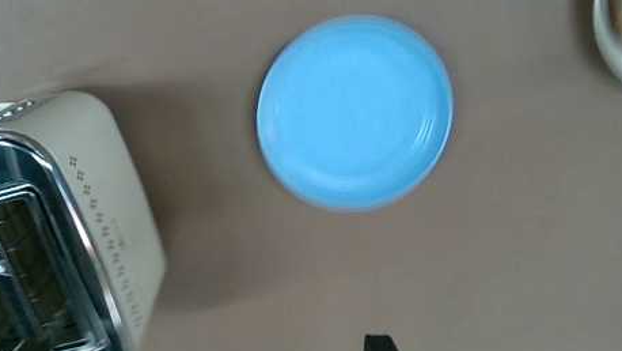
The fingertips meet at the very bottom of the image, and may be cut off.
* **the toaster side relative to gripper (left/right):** Left.
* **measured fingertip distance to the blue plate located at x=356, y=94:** 42.2 cm.
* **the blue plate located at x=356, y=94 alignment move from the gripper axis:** Right 12.6 cm / up 8.3 cm.
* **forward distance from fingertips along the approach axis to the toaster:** 26.5 cm.
